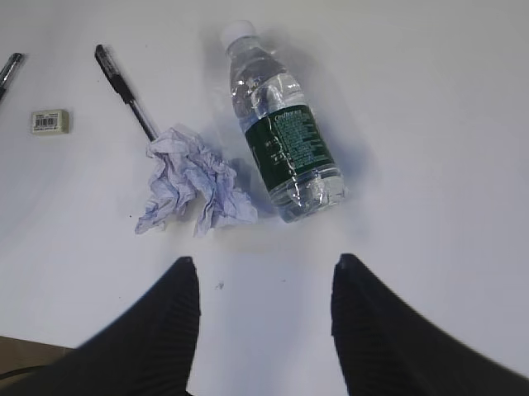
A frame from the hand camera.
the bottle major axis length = 0.18 meters.
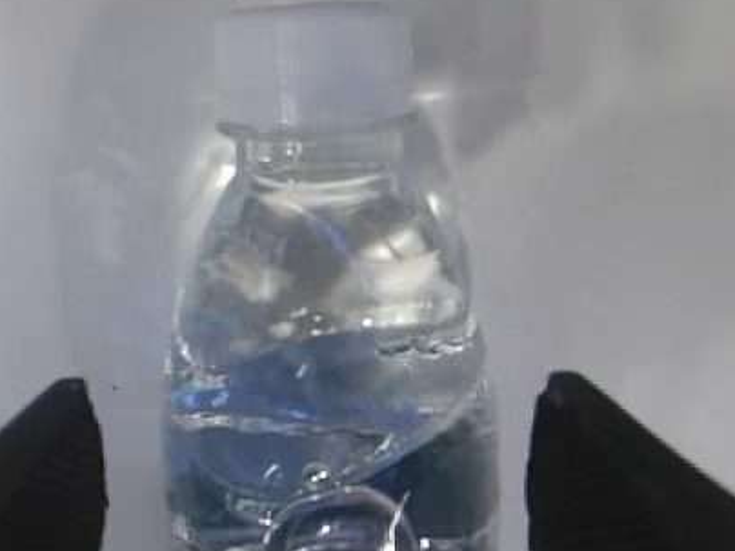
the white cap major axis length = 0.04 meters.
